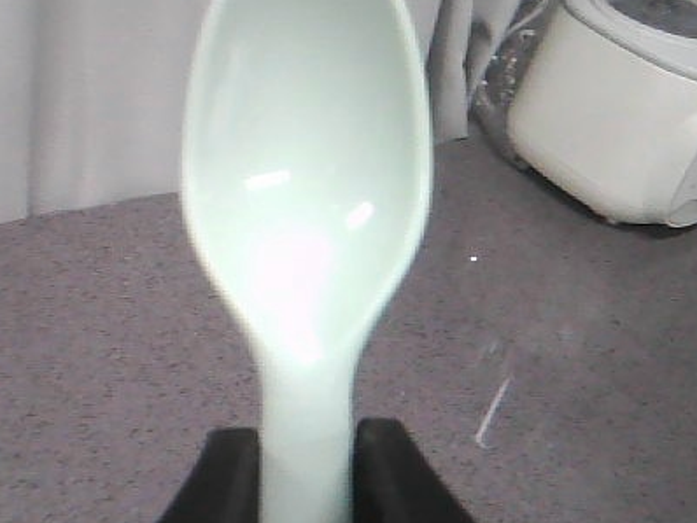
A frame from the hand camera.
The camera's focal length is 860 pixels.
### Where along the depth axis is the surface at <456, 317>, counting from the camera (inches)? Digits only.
27.0

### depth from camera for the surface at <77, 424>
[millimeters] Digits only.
519

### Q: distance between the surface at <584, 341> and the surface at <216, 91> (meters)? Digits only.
0.604

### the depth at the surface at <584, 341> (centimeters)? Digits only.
69.9

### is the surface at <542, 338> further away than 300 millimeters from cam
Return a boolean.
True

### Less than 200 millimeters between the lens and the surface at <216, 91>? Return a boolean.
True

